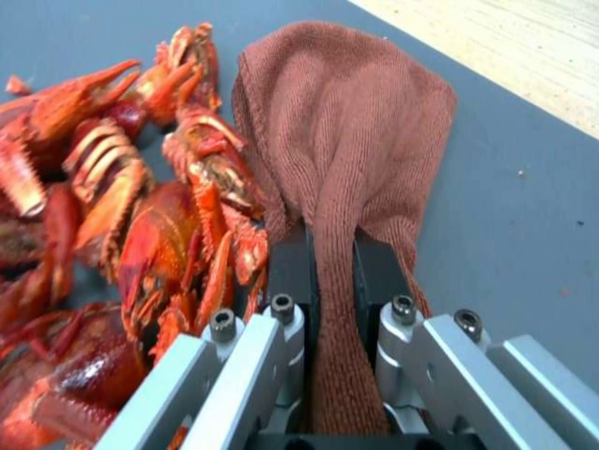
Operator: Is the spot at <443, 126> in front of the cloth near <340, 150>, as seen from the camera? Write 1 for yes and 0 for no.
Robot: 0
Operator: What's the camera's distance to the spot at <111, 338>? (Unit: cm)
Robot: 12.5 cm from the camera.
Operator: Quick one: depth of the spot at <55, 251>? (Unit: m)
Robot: Around 0.142 m.
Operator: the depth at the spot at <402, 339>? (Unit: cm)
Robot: About 8.2 cm from the camera.
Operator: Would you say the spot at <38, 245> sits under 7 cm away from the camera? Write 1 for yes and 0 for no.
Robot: 0
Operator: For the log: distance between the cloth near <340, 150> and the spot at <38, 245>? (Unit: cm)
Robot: 14.7 cm or so.
